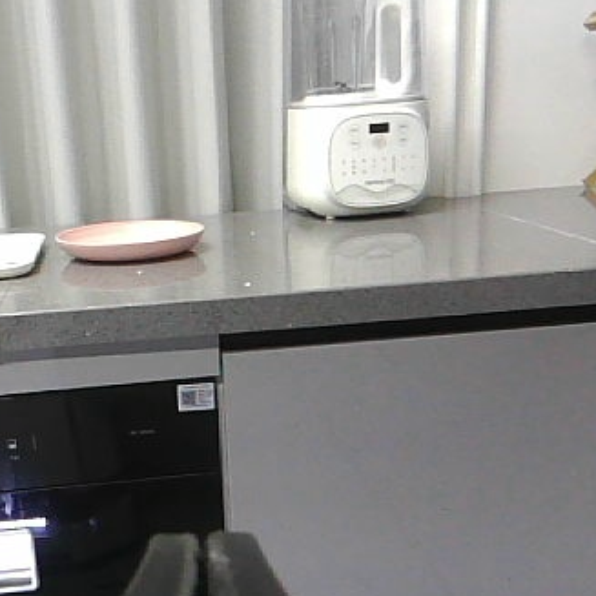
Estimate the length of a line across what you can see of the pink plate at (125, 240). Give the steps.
Actual size ≈ 17.6 cm
Endpoints: (63, 246), (201, 234)
Size in pixels = √((201 − 63)² + (246 − 234)²) = 139 px
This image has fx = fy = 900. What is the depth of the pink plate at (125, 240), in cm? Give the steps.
Distance = focal length × actual size / size in pixels = 900 × 17.6 / 139 = 114.0 cm
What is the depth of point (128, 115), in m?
1.485
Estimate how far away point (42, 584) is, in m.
1.027
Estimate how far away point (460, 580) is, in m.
1.073
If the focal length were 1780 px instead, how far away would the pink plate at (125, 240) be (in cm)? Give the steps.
Distance = focal length × actual size / size in pixels = 1780 × 17.6 / 139 = 225.4 cm
